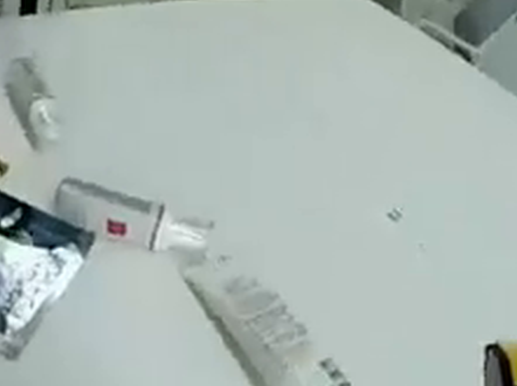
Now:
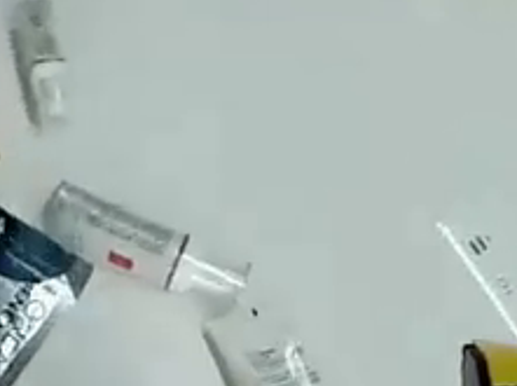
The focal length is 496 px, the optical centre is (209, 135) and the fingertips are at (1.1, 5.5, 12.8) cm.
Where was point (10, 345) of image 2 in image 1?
[37, 294]
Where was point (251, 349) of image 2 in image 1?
[225, 283]
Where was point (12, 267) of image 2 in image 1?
[31, 241]
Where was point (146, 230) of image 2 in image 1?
[133, 204]
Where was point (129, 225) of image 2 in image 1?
[120, 202]
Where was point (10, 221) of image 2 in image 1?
[26, 208]
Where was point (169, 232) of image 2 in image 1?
[150, 204]
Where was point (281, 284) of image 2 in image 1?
[239, 243]
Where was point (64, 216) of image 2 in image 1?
[68, 202]
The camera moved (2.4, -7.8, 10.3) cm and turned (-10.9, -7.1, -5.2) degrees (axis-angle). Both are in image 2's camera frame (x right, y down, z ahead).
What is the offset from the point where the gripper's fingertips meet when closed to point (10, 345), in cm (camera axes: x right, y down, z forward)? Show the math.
In image 1: (37, 294)
Lens distortion: too large to triangulate
Estimated depth ≈ 23.8 cm
Right of the camera ≈ -10.9 cm
Down from the camera ≈ 11.5 cm
Offset = (right, down, depth) - fingertips = (-10.9, 11.5, 23.8) - (1.1, 5.5, 12.8) = (-12.0, 6.0, 11.0) cm
Between the fingers? no
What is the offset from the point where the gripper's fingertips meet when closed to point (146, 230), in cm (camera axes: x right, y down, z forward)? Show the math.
In image 1: (133, 204)
Lens distortion: small
Corrected for the turn = (133, 204) rotated by (10.9, 7.1, 5.2) degrees = (194, 105)
Shift in y = 105 - 230 = -125 px
Pixels from centre = 105 - 135 = -30 px
Depth = (focal length × move down - pixels from centre × move ahead) / shift = (496 × (-7.8) - (-30) × 10.3) / (-125) = (-3868.8 - (-309)) / (-125) = -3559.8 / (-125) = 28.5 cm
Right of the camera ≈ -3.7 cm
Down from the camera ≈ 5.6 cm
Offset = (right, down, depth) - fingertips = (-3.7, 5.6, 28.5) - (1.1, 5.5, 12.8) = (-4.8, 0.1, 15.7) cm
Between the fingers? no
